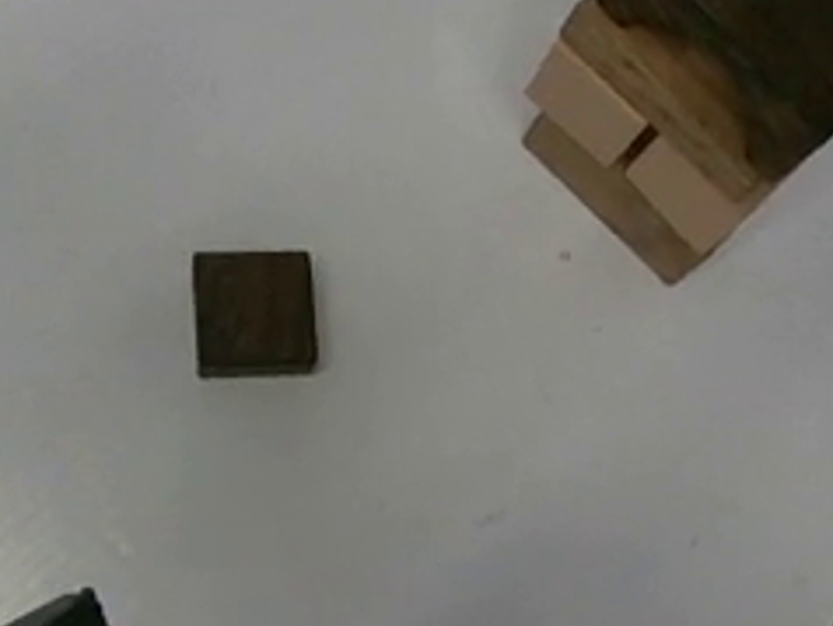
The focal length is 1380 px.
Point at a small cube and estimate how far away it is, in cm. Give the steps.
Location: (250, 302)
Edge pixels: (255, 253), (255, 375)
Apparent span = 375 - 253 = 122 px
True span: about 3.2 cm
Distance from the camera = focal length * true span / apparent span = 1380 * 3.2 / 122 = 36.2 cm
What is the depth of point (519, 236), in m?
0.383
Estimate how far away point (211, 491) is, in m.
0.352
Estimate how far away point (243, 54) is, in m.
0.371
